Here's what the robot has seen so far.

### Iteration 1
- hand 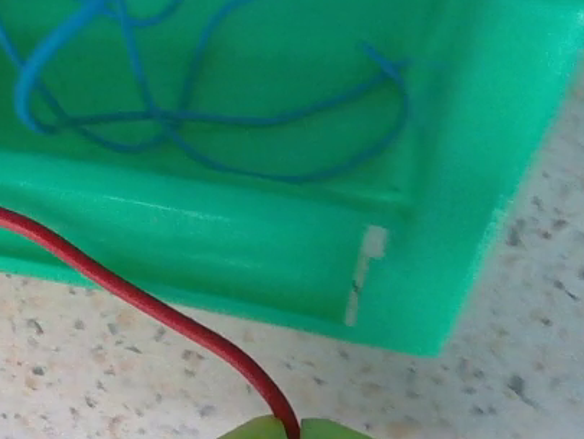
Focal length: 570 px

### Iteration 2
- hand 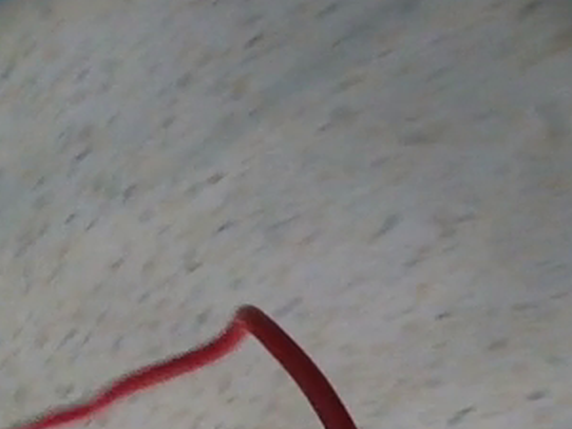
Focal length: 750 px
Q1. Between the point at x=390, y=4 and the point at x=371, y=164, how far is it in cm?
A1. Roughly 3.6 centimetres.

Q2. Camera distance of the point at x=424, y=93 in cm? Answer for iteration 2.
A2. The depth is 16.4 centimetres.

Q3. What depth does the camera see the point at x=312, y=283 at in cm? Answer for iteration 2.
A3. 17.5 centimetres from the camera.

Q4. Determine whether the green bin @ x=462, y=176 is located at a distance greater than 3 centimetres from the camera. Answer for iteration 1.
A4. yes

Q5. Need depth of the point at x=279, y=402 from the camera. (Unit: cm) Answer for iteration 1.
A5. Roughly 8.8 centimetres from the viewpoint.

